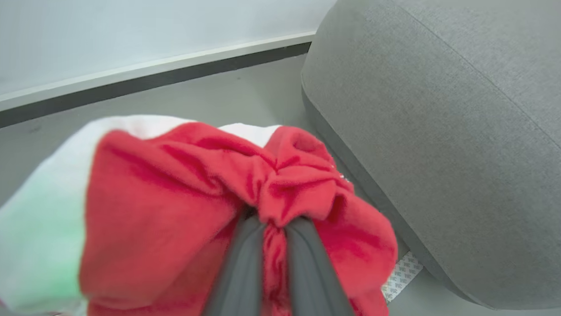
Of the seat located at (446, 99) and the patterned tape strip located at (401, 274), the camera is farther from the patterned tape strip.
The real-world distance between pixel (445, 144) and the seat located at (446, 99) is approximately fifty-eight millimetres.
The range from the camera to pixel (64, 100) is four hundred seventy millimetres.
